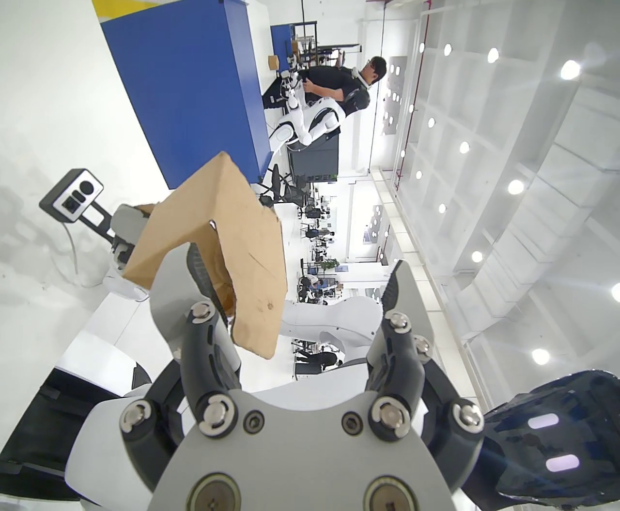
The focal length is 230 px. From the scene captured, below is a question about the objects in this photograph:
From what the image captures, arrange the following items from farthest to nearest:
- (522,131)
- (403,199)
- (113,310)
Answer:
(403,199)
(522,131)
(113,310)

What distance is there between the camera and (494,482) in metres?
0.287

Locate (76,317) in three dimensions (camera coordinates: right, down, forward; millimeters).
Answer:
(-367, 91, 356)

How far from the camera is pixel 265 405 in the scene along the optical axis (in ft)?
0.203

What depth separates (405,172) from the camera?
25.762ft

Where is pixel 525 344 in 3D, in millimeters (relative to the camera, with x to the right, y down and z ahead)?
(4181, 1540, 4064)

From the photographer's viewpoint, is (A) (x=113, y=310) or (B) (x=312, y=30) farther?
(B) (x=312, y=30)

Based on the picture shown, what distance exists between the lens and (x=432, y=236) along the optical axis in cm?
653.6

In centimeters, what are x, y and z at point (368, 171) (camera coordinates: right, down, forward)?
(236.3, -322.9, 817.0)

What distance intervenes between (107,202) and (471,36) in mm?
7334

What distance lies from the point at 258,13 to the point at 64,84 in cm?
237.3

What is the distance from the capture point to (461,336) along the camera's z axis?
5470 mm

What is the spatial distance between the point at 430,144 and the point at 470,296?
4.191m

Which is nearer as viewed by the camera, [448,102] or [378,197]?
[448,102]

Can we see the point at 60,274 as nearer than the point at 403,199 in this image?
Yes

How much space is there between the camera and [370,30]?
551.4 centimetres

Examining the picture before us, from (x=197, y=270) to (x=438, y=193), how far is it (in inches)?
293.18

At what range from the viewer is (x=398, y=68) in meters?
6.322

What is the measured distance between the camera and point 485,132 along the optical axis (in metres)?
4.532

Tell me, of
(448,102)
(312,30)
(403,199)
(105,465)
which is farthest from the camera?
(403,199)

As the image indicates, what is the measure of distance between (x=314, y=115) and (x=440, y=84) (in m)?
5.777

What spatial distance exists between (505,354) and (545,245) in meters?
2.256

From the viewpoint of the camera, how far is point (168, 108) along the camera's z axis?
0.847 metres
